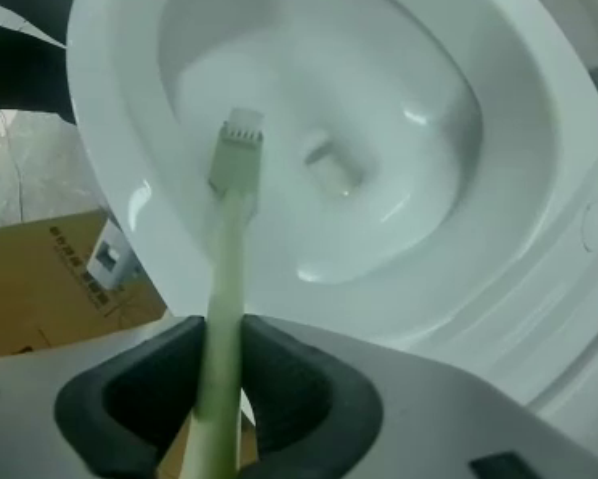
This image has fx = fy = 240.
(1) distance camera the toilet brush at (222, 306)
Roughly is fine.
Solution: 11 cm
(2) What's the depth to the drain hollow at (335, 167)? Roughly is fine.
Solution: 41 cm
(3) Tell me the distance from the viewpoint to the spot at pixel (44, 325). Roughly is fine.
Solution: 28 cm
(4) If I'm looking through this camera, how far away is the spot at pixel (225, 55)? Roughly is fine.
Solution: 25 cm
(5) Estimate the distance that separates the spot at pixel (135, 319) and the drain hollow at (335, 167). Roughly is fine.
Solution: 53 cm
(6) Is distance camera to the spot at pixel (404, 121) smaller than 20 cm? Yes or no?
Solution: no
